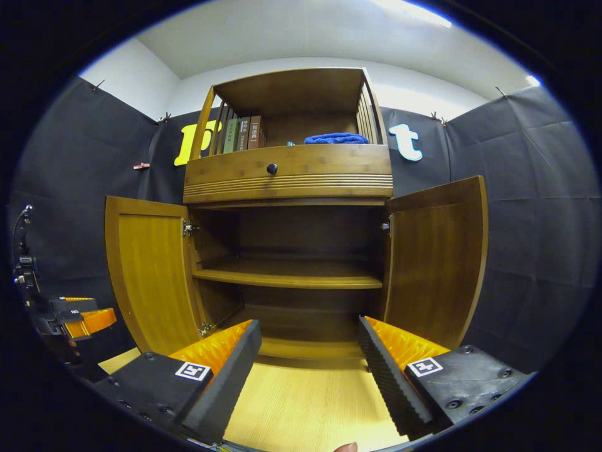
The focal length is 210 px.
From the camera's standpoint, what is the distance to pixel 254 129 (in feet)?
2.22

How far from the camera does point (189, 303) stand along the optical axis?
0.46 metres

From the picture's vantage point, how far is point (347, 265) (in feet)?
2.13

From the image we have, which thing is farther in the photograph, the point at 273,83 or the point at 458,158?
the point at 458,158

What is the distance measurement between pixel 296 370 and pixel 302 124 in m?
1.09

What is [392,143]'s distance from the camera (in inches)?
36.51

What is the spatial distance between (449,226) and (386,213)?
225 mm

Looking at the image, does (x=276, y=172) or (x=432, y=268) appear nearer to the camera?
(x=432, y=268)

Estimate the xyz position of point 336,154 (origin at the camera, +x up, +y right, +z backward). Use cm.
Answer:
(18.7, 8.0, -42.9)

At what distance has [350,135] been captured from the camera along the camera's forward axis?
0.50 metres

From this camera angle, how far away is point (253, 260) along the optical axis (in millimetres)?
742

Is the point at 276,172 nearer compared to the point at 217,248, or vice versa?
the point at 276,172

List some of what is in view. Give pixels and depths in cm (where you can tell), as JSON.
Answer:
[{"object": "pale wooden floor", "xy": [303, 408]}, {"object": "folded blue cloth", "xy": [336, 138], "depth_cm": 51.2}, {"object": "brown wooden double-door shoe cabinet", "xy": [288, 176], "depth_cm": 44.3}]

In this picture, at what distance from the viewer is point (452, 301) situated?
0.18 m

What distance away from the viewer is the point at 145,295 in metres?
0.31

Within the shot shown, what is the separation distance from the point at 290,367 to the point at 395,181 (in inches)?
40.07

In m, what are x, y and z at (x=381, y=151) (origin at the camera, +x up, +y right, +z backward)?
(0.198, 0.187, -0.414)

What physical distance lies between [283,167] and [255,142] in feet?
1.10
